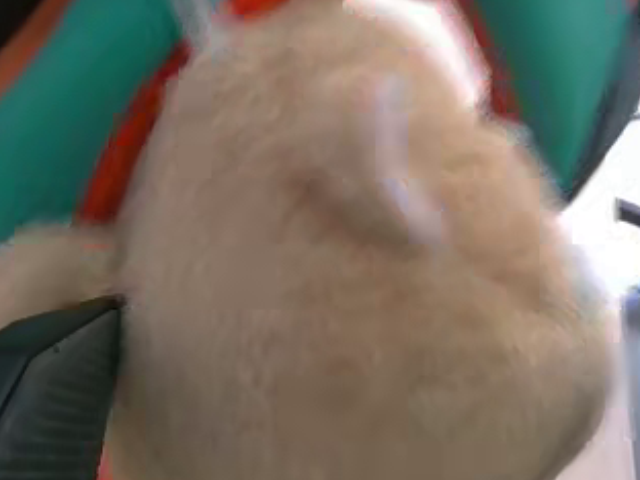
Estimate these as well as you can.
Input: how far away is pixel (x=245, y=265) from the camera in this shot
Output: Approximately 8.9 centimeters.
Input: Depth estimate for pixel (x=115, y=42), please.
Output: Approximately 10.4 centimeters.
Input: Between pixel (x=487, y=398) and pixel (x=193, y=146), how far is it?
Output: Approximately 4.4 centimeters.
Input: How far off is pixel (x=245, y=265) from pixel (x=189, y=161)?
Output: Approximately 1.5 centimeters.
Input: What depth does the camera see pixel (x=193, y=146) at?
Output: Approximately 9.6 centimeters.
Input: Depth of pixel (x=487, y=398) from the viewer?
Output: Approximately 8.6 centimeters.
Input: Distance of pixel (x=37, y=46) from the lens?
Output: Approximately 10.6 centimeters.
